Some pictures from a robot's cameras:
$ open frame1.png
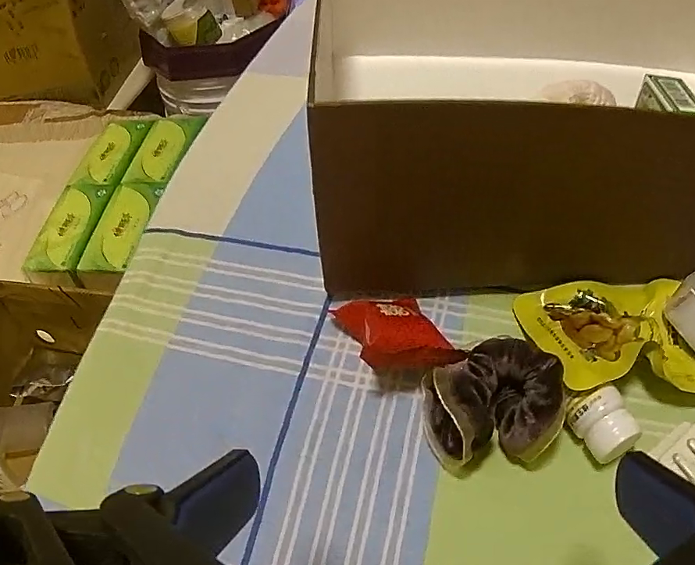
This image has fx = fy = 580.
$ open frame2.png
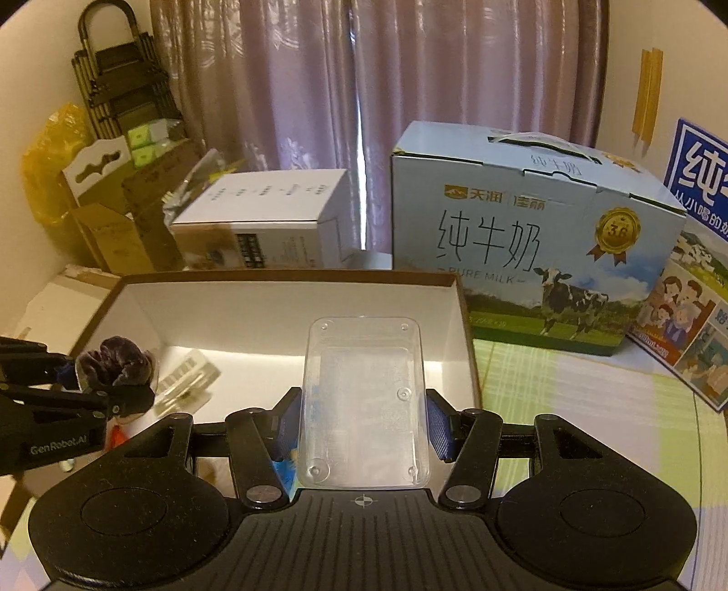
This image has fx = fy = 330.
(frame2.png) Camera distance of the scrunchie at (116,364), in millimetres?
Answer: about 174 millimetres
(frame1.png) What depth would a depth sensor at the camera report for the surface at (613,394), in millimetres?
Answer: about 234 millimetres
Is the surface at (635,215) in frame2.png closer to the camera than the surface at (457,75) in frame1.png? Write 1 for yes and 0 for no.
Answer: 1
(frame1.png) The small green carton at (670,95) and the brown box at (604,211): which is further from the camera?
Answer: the small green carton
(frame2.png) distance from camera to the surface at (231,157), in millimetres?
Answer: about 1387 millimetres
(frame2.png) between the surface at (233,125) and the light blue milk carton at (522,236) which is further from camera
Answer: the surface at (233,125)
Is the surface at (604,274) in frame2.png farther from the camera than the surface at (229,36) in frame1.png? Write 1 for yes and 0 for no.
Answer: 0
